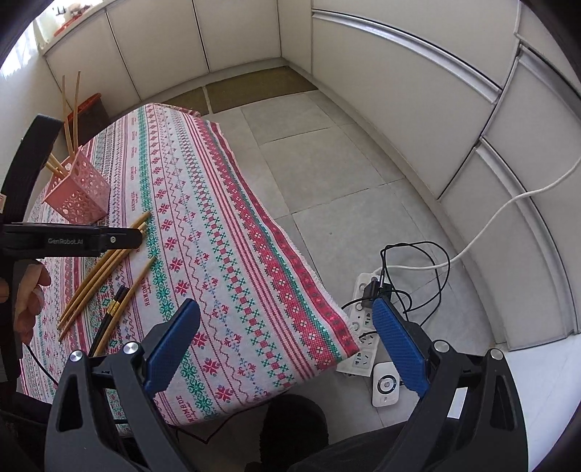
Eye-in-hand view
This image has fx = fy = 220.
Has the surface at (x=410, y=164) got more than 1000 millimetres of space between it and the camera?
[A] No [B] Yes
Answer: [A]
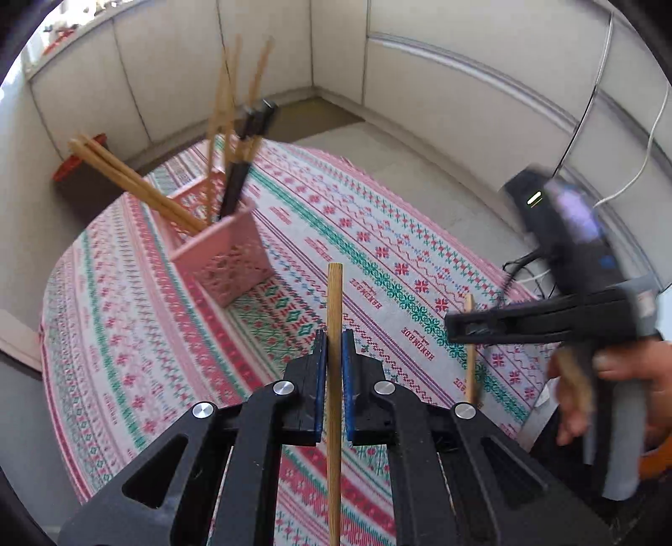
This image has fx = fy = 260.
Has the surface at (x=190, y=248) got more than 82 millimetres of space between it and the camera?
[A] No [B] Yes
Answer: [B]
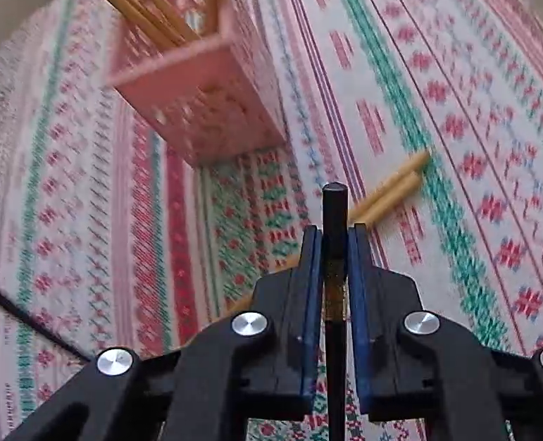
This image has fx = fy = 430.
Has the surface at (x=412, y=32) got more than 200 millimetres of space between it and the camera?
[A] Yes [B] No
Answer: [A]
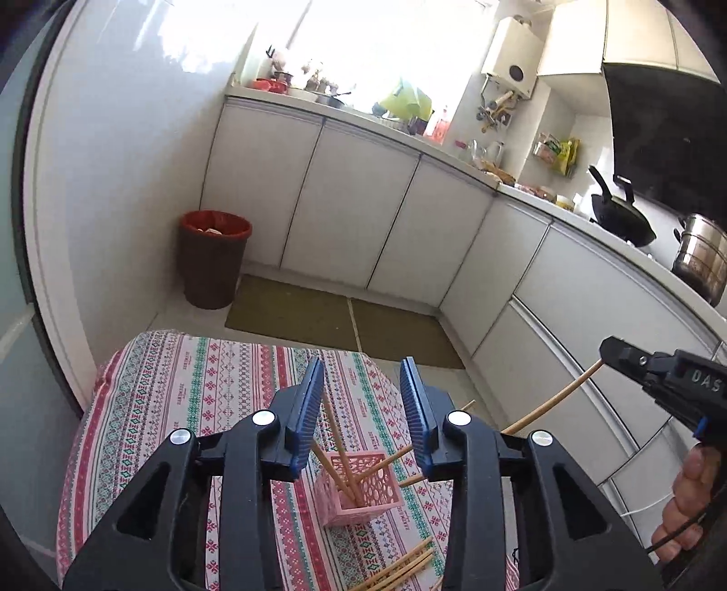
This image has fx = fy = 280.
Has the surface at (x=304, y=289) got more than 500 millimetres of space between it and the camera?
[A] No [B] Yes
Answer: [B]
